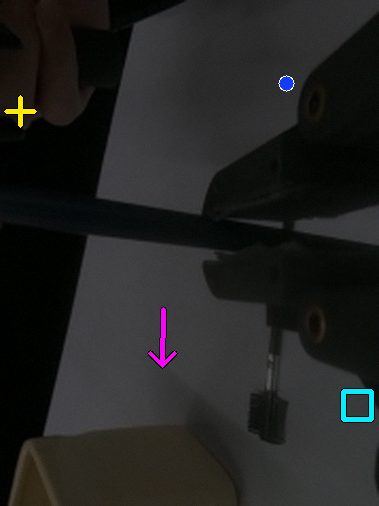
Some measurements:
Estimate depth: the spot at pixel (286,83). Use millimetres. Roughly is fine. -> 288 mm
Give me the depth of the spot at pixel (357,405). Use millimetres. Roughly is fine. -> 211 mm
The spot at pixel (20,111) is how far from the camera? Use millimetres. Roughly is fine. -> 192 mm
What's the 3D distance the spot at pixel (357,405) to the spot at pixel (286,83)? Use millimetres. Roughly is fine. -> 194 mm
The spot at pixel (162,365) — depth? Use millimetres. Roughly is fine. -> 356 mm
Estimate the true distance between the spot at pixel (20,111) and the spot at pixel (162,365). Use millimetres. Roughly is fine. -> 224 mm
